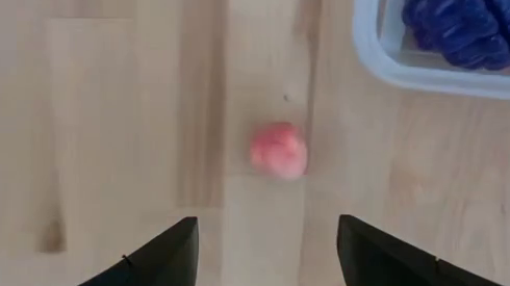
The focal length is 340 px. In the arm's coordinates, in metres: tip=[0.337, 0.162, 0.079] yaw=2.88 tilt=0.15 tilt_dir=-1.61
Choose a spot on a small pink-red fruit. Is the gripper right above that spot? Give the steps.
Small pink-red fruit: at (277, 151)
Where the gripper would land: (259, 175)
Gap right in the picture ≈ 0.007 m
Gap up in the picture ≈ 0.017 m
Picture right, in the arm's axes = (cos(yaw), sin(yaw)) = (cos(2.88), sin(2.88)) = (-0.966, 0.259)
Picture up, in the arm's axes = (-sin(yaw), cos(yaw)) = (-0.259, -0.966)
Move = gap right · picture right + gap up · picture up = 0.007 · (-0.966, 0.259) + 0.017 · (-0.259, -0.966) = (-0.011, -0.015) m
New position = tip + move = (0.337, 0.162) + (-0.011, -0.015) = (0.326, 0.147) m
Distance to move = √((-0.011)² + (-0.015)²) = 0.019 m
Lined up (within 0.02 m)? 0.019 < 0.02, so yes
